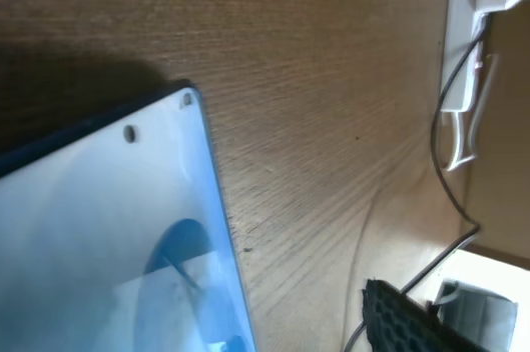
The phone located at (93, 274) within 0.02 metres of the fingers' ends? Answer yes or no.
No

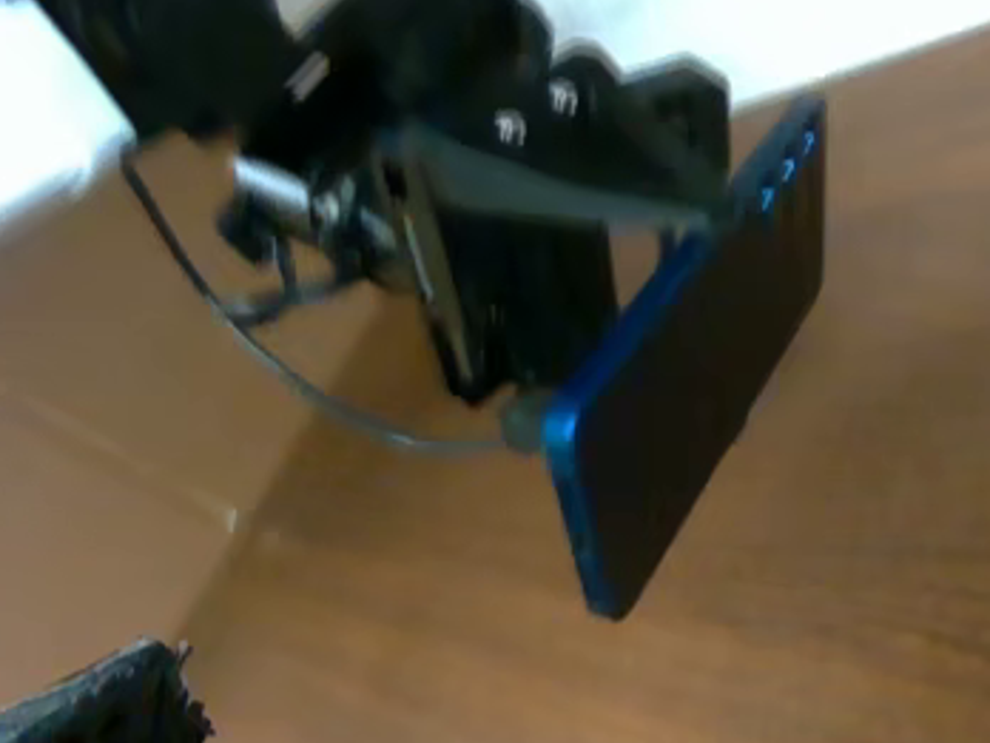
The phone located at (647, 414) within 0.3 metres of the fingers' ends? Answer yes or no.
Yes

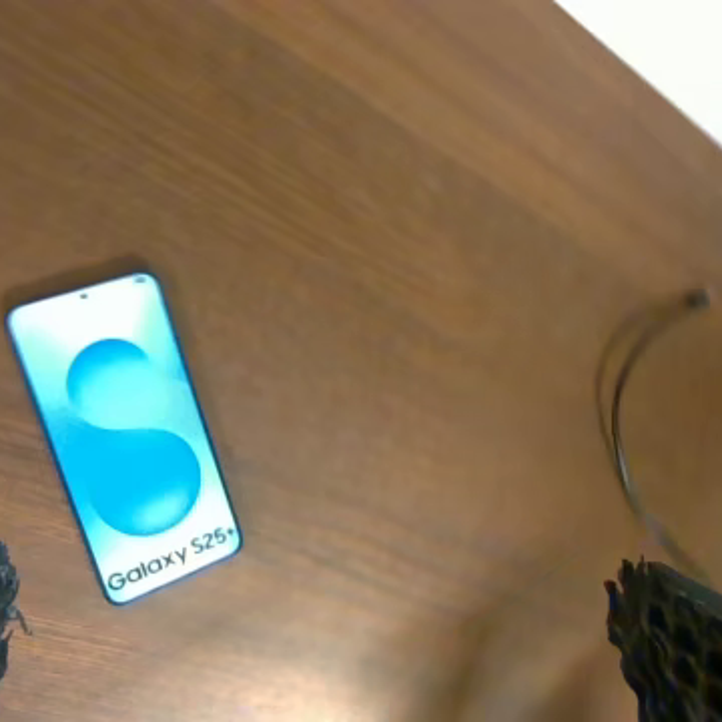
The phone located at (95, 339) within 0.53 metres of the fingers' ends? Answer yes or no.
Yes

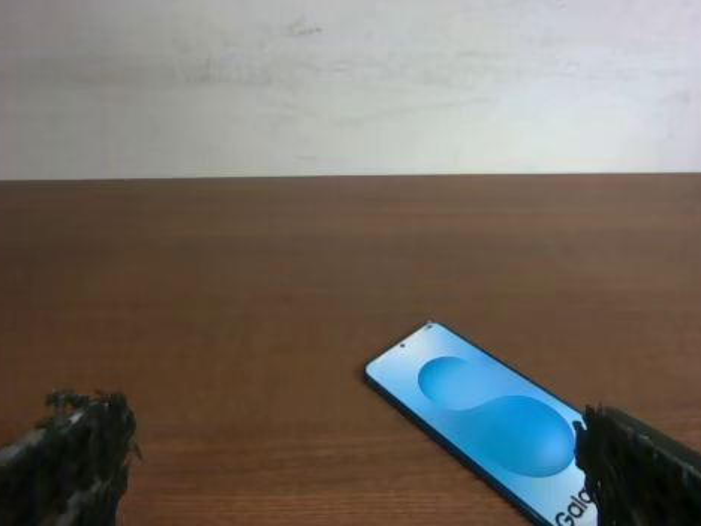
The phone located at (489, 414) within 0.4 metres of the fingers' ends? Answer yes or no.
Yes

